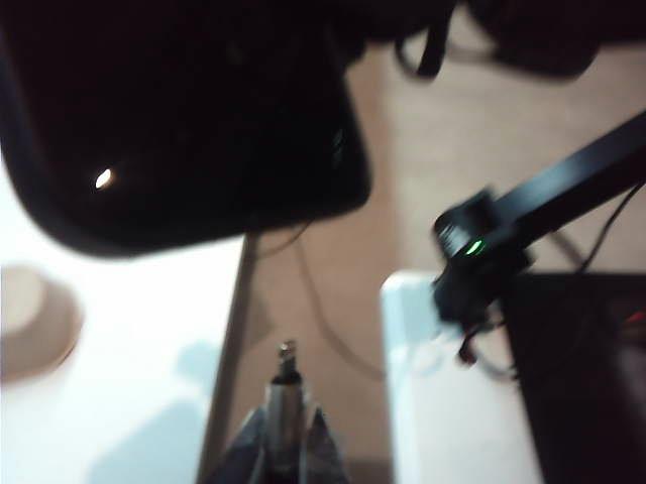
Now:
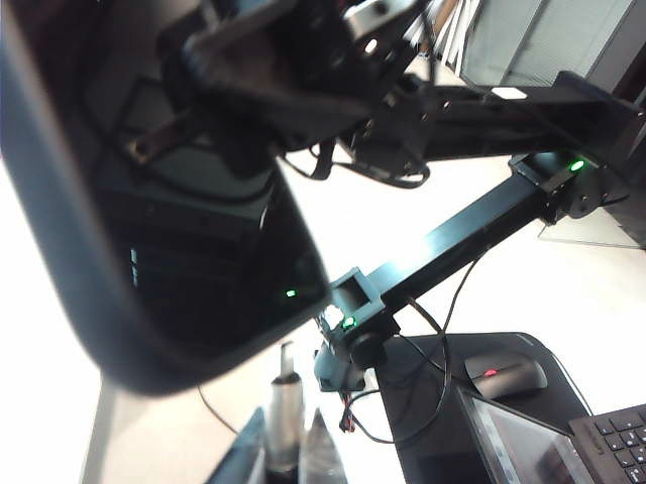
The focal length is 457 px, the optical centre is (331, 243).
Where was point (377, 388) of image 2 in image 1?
[502, 321]
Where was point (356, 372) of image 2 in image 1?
[481, 303]
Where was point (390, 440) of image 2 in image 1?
[515, 375]
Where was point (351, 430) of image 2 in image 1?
[473, 360]
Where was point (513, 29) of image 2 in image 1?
out of view
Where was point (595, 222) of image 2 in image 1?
out of view
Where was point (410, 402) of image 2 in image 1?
[540, 340]
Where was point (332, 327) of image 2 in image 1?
[455, 251]
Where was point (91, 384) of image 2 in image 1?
[226, 293]
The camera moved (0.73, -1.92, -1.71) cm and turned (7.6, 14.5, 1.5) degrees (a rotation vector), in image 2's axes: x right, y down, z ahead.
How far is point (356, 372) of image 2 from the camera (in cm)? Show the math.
In image 1: (481, 303)
Lens distortion: small
Without the rotation = (481, 303) rotated by (-7.6, -14.5, -1.5) degrees = (365, 359)
Shift in y = 359 - 372 = -13 px
Pixels from centre = 359 - 243 = 116 px
Depth = (focal length * move down - pixels from centre * move ahead) / shift = (457 * (-1.92) - 116 * (-1.71)) / (-13) = (-877.44 - (-198.36)) / (-13) = -679.08 / (-13) = 52.2 cm
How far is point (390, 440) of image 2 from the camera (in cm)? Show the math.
In image 1: (515, 375)
Lens distortion: small
Without the rotation = (515, 375) rotated by (-7.6, -14.5, -1.5) degrees = (400, 429)
Shift in y = 429 - 440 = -11 px
Pixels from centre = 429 - 243 = 186 px
Depth = (focal length * move down - pixels from centre * move ahead) / shift = (457 * (-1.92) - 186 * (-1.71)) / (-11) = (-877.44 - (-318.06)) / (-11) = -559.38 / (-11) = 50.9 cm
